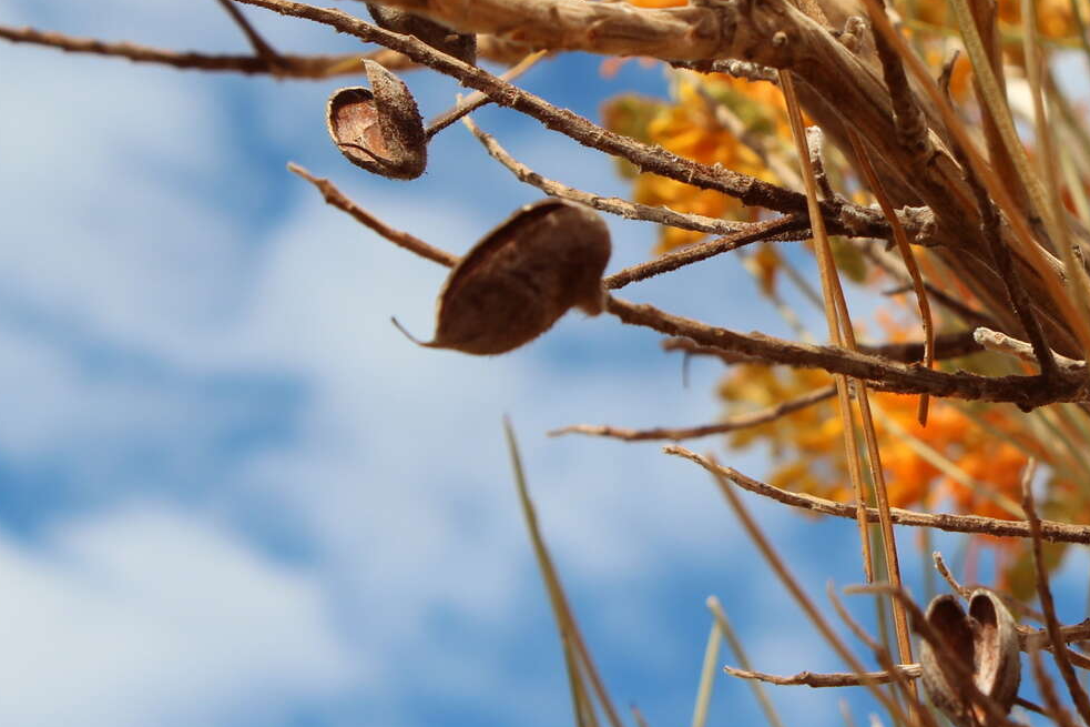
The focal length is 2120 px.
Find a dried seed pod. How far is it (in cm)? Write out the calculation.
Pixel: (522, 280)
Opposite edges: (429, 343), (602, 223)
Span in pixels = sqrt((602 - 429)**2 + (343 - 223)**2) = 211 px
True span ~ 1.9 cm
Distance from the camera = focal length * true span / span in pixels = 2120 * 1.9 / 211 = 19.1 cm
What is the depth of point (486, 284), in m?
0.190
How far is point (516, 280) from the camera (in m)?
0.191
